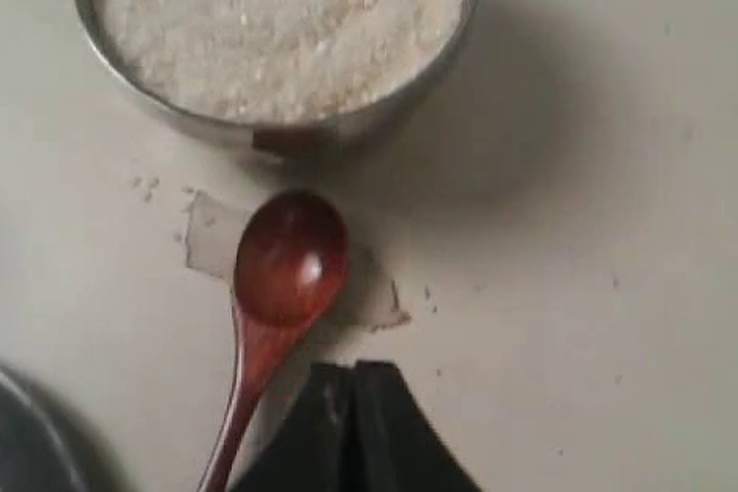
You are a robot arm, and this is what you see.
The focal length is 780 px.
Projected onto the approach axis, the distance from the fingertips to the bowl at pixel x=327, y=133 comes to 13.5 centimetres.
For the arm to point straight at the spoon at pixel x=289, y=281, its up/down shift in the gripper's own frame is 4.7 centimetres down.
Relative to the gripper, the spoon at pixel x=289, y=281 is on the left.
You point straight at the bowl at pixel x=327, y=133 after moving 0.8 centimetres to the left and 1.0 centimetres up.
